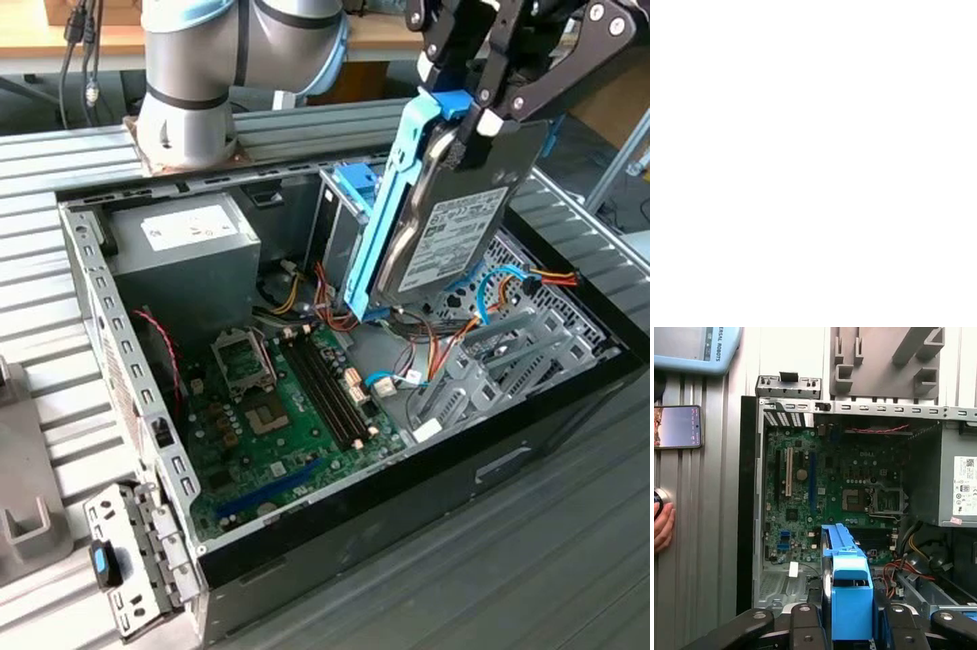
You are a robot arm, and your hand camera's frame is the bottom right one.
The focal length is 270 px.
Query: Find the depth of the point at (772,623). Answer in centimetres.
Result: 10.3 centimeters
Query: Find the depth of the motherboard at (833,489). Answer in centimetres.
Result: 48.3 centimeters
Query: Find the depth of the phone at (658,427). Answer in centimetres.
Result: 49.0 centimeters
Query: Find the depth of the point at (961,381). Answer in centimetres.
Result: 49.9 centimeters
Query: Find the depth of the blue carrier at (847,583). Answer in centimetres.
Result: 13.7 centimeters
